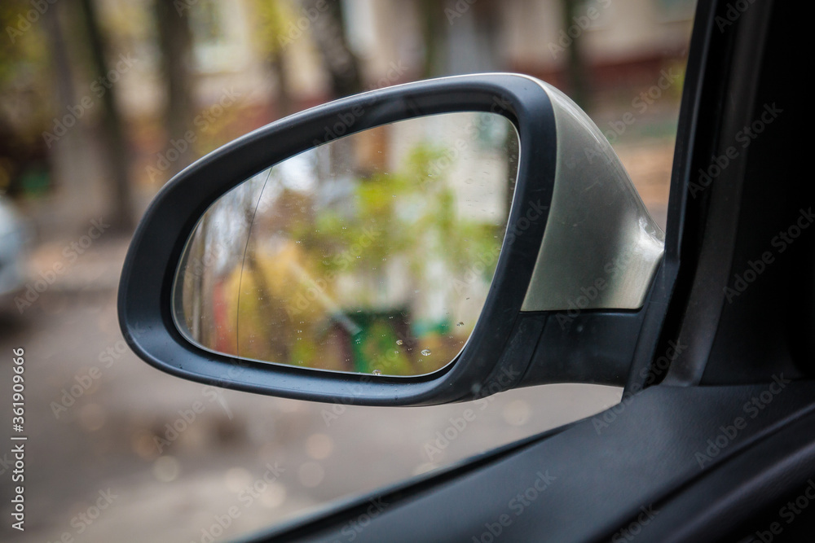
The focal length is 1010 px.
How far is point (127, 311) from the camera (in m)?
0.512
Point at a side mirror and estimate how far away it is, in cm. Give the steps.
Pixel: (396, 249)
Edges: (123, 282), (653, 225)
Apparent span = sqrt((653 - 123)^2 + (282 - 225)^2) = 533 px
Actual span ≈ 24.8 cm
Distance = focal length * actual span / apparent span = 1010 * 24.8 / 533 = 47.0 cm
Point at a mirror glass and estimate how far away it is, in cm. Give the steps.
Pixel: (356, 249)
Edges: (180, 327), (515, 176)
Apparent span = sqrt((515 - 180)^2 + (327 - 176)^2) = 367 px
Actual span ≈ 17.5 cm
Distance = focal length * actual span / apparent span = 1010 * 17.5 / 367 = 48.2 cm
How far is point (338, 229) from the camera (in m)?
0.480
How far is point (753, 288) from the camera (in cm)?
42.5
